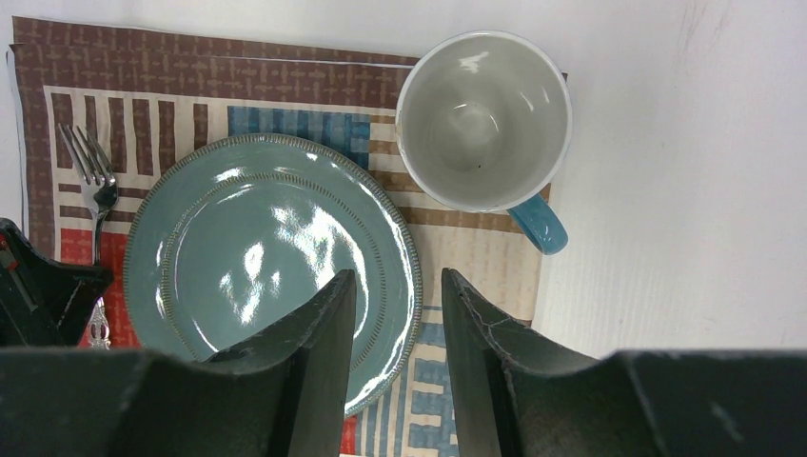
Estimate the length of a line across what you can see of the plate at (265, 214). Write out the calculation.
Actual size ≈ 21.5 cm
Edge pixels: (137, 213), (421, 309)
Size in the image = sqrt((421 - 137)^2 + (309 - 213)^2) = 300 px
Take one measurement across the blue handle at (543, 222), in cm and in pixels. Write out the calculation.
Actual size ≈ 1.8 cm
Edge pixels: (526, 236), (555, 214)
Size in the image = sqrt((555 - 526)^2 + (236 - 214)^2) = 36 px
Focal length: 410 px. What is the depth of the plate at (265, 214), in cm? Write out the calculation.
Depth = focal length * actual size / size in the image = 410 * 21.5 / 300 = 29.4 cm
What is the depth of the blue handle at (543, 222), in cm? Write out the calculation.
Depth = focal length * actual size / size in the image = 410 * 1.8 / 36 = 20.5 cm
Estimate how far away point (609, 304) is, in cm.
30.1
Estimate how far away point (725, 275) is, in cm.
29.3
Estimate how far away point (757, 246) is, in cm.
28.9
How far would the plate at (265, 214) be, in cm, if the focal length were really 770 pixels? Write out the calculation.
Depth = focal length * actual size / size in the image = 770 * 21.5 / 300 = 55.2 cm
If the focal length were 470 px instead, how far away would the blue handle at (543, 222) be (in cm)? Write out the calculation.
Depth = focal length * actual size / size in the image = 470 * 1.8 / 36 = 23.5 cm
